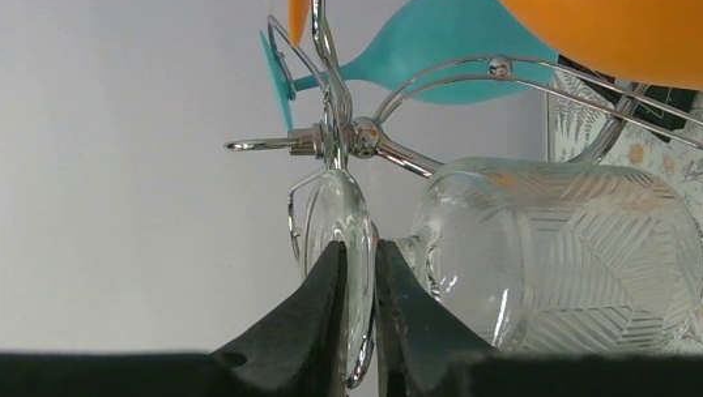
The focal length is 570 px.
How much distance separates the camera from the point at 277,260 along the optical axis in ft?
2.494

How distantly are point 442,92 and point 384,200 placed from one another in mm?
430

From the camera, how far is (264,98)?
708 mm

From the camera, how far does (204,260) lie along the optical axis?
744 millimetres

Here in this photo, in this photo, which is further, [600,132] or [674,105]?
[600,132]

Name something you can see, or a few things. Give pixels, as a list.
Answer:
- clear wine glass (565, 239)

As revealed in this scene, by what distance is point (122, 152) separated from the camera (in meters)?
0.697

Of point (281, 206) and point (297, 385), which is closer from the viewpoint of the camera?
point (297, 385)

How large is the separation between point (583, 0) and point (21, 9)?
26.58 inches

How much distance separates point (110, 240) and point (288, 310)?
0.690 meters

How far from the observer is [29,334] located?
2.404ft

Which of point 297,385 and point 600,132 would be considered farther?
point 600,132

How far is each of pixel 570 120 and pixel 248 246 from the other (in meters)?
0.430

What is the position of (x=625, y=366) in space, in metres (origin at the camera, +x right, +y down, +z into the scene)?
(0.017, 0.010, 0.034)

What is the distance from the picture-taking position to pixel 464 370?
1.34 inches

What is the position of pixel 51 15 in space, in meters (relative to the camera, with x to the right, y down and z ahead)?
(-0.345, -0.212, 0.649)

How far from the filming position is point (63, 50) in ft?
2.165

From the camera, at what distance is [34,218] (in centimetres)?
70.0
